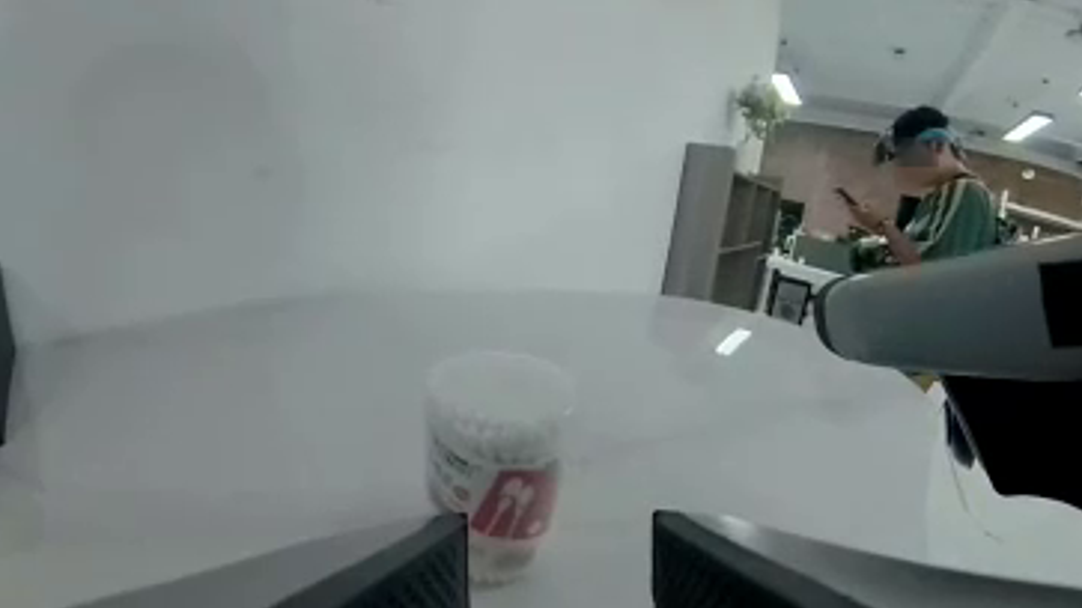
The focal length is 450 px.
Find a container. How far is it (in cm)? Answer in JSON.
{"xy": [499, 463], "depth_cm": 13.7}
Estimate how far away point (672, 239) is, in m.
1.132
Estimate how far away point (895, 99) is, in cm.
346.1
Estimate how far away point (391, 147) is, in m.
0.452
